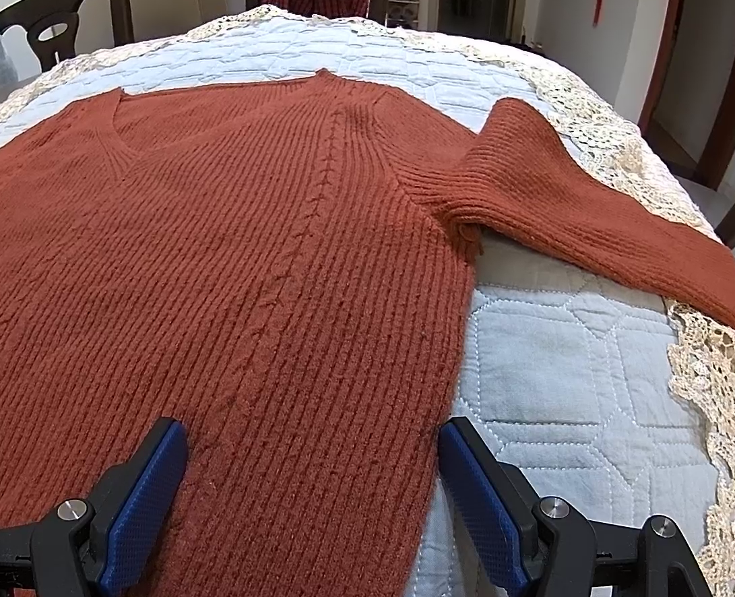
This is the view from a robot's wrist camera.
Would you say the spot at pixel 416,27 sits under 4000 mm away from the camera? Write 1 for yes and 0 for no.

1

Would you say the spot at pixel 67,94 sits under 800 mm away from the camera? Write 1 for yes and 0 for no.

1

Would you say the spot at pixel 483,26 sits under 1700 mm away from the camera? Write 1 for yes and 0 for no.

0

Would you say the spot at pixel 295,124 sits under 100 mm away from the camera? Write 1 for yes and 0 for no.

0

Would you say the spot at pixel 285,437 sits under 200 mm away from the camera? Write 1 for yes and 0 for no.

1

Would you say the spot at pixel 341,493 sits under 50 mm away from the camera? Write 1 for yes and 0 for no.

0

